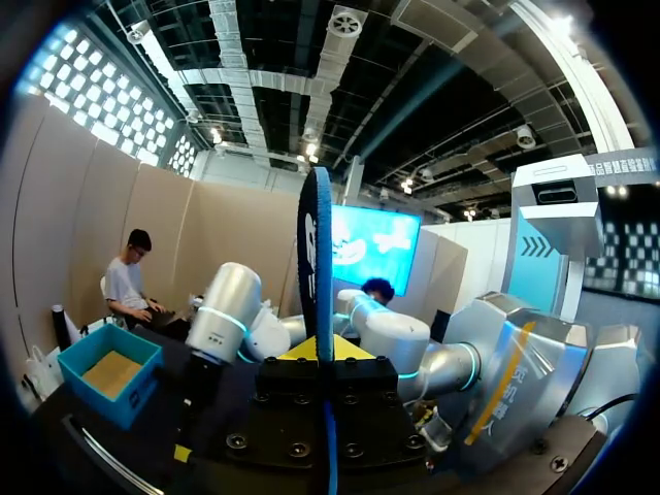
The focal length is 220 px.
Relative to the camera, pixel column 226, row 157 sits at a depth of 7.3 m.
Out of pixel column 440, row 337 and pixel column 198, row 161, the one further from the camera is pixel column 198, row 161.
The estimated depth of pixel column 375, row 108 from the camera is 4.3 m.
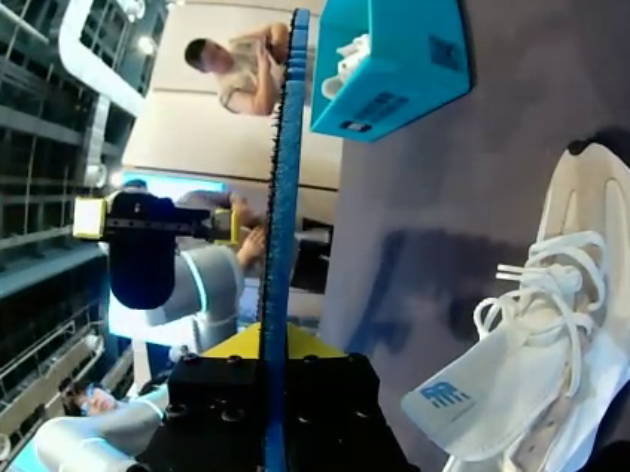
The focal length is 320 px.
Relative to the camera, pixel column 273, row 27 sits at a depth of 1.3 m.
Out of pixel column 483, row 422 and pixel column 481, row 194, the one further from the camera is pixel column 481, row 194.
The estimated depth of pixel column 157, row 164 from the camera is 1.7 m.
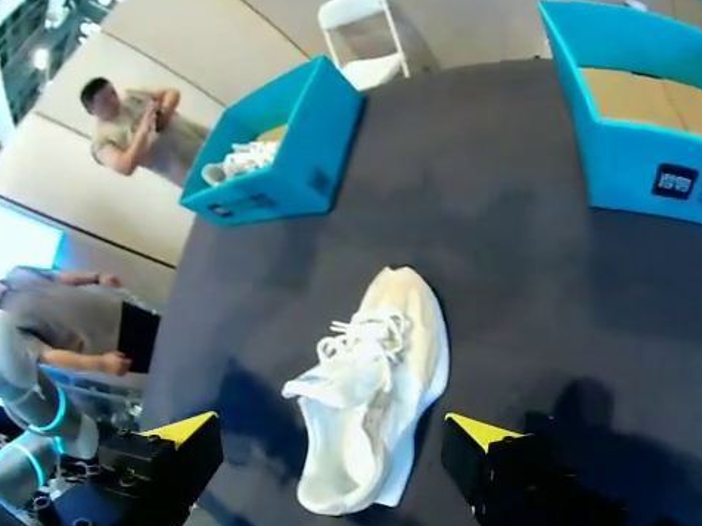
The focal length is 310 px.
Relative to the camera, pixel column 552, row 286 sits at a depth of 0.3 m.
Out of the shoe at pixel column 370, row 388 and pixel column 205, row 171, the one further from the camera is pixel column 205, row 171.
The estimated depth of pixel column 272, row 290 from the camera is 0.5 m.
